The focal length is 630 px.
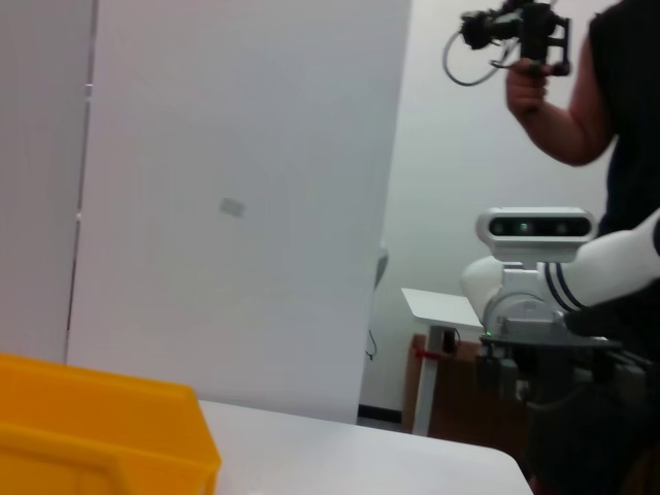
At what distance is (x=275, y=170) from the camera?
0.816 meters

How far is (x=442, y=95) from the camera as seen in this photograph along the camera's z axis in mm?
2700

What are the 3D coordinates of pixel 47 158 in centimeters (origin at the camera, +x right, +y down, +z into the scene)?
(-31.3, -10.5, 72.3)

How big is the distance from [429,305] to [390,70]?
4.930 ft

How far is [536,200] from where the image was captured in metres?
2.776

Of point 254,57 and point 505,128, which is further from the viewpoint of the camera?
point 505,128

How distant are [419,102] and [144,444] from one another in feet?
7.791

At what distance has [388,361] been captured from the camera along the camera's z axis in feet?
9.432

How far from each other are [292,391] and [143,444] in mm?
341

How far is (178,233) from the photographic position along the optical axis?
82.7cm

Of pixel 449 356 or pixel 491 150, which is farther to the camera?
pixel 491 150

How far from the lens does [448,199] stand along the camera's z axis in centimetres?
276.0

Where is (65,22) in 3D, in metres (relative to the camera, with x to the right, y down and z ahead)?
(-0.290, -0.257, 0.714)

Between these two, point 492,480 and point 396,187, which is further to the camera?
point 396,187

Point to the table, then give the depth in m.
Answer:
(446, 308), 2.187 m

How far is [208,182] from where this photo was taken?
817 millimetres

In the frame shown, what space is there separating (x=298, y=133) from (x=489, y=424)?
1.934 metres

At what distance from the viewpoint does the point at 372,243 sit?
2.742 ft
